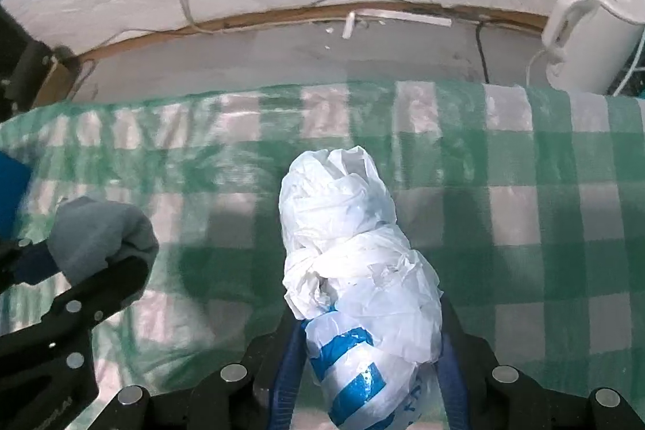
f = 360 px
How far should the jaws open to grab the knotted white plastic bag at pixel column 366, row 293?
approx. 4.2 cm

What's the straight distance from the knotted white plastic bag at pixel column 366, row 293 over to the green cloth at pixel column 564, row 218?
approx. 15.8 cm

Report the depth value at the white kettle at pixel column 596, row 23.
approx. 42.3 cm

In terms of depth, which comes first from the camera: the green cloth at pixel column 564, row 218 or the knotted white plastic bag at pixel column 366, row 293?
the knotted white plastic bag

